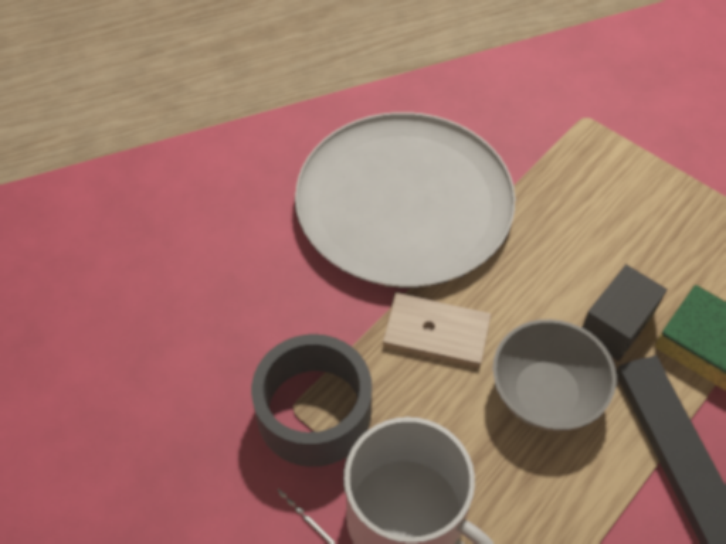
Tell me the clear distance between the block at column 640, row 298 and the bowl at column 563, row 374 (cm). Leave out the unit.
1.4
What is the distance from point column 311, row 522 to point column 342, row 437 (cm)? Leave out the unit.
7.2
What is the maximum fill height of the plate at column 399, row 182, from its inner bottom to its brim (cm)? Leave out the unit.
1.2
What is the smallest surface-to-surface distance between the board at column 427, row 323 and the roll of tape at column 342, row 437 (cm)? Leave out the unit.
3.6
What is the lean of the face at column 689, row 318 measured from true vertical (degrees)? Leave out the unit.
90
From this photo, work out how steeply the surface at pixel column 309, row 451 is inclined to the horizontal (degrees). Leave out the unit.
90
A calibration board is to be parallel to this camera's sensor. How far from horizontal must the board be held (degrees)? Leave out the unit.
33
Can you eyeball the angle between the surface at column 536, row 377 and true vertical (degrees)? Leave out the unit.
90
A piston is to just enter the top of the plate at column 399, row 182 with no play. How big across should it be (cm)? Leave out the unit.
20.3
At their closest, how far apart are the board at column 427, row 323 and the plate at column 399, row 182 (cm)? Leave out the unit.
0.6
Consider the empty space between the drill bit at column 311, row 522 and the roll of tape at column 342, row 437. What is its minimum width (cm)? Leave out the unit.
2.3
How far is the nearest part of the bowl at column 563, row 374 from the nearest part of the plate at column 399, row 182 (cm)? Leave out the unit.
7.9
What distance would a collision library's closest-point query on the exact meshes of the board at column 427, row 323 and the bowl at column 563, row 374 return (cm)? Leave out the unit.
1.8
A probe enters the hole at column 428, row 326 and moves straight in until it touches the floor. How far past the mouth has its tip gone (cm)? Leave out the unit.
0.7
